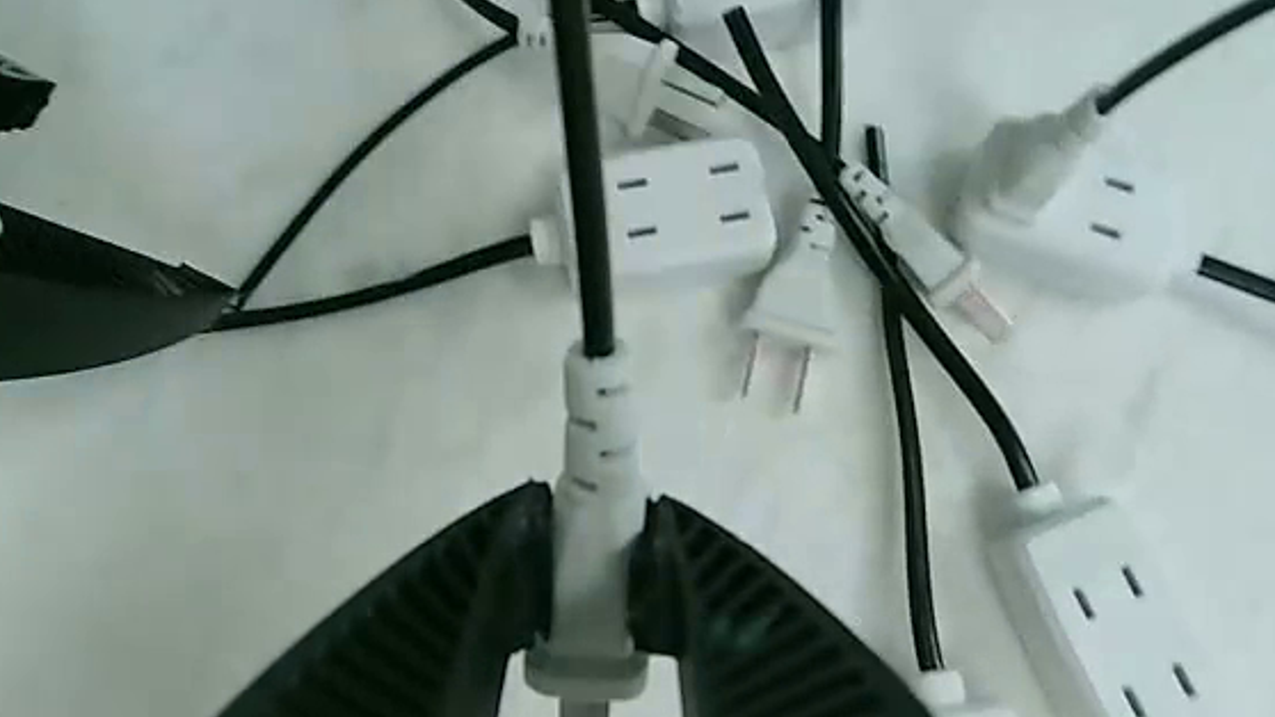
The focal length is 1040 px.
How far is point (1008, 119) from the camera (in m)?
0.241
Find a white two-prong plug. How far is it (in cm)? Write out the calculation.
Pixel: (794, 311)
Endpoints: (759, 287), (834, 325)
Span in pixels = sqrt((834 - 759)^2 + (325 - 287)^2) = 84 px
Real span: about 1.9 cm
Depth = focal length * real span / span in pixels = 1040 * 1.9 / 84 = 23.5 cm
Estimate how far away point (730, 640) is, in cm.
10.4
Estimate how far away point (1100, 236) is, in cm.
24.2
